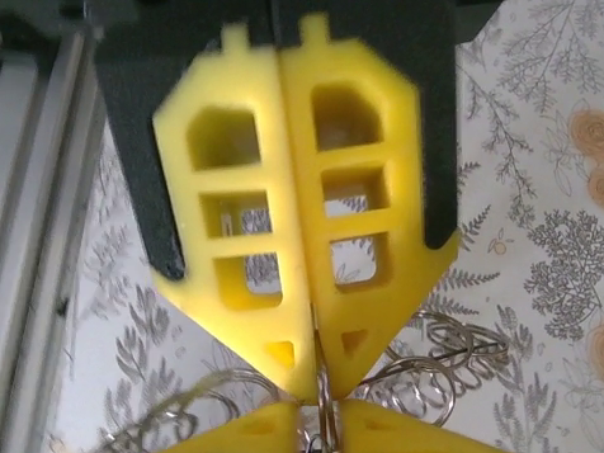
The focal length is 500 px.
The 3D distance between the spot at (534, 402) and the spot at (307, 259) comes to 0.239 m.
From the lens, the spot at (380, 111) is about 0.075 m away.
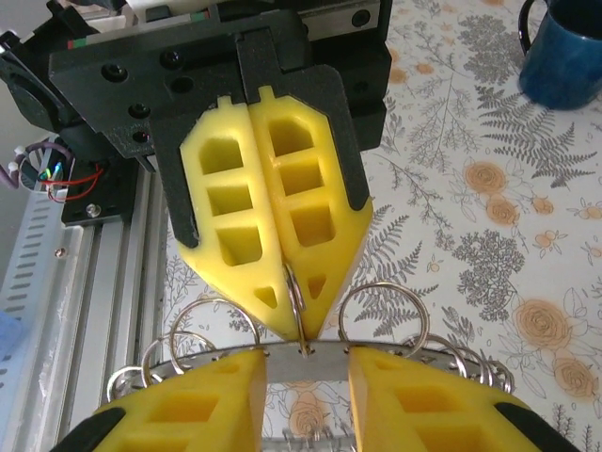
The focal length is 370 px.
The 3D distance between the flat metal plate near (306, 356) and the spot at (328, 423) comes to 0.199 m.
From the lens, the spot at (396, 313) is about 0.303 m away.
